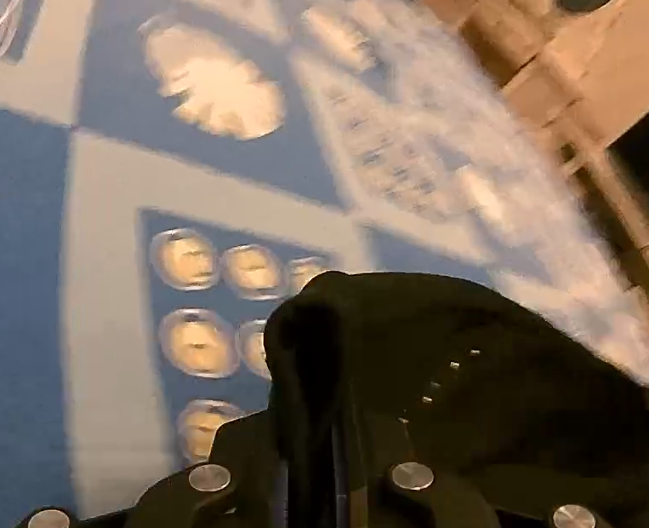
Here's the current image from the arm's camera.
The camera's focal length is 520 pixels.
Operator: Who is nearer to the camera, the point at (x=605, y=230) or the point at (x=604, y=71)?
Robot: the point at (x=605, y=230)
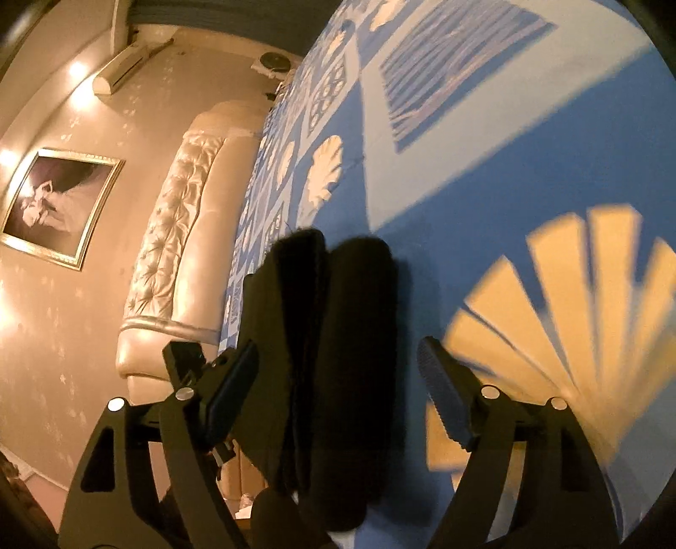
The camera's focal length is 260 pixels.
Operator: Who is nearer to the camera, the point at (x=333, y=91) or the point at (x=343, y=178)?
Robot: the point at (x=343, y=178)
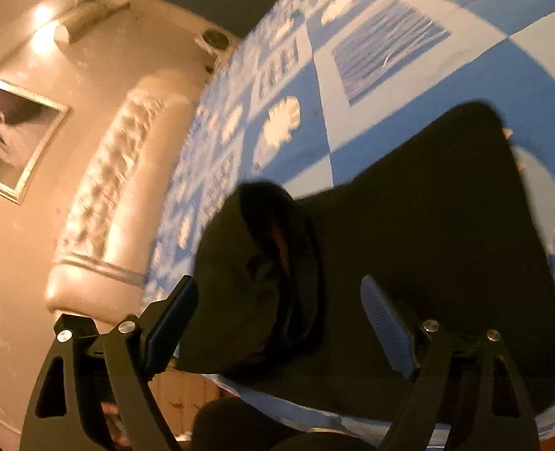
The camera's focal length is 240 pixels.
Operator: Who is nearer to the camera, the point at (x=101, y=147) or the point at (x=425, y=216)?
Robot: the point at (x=425, y=216)
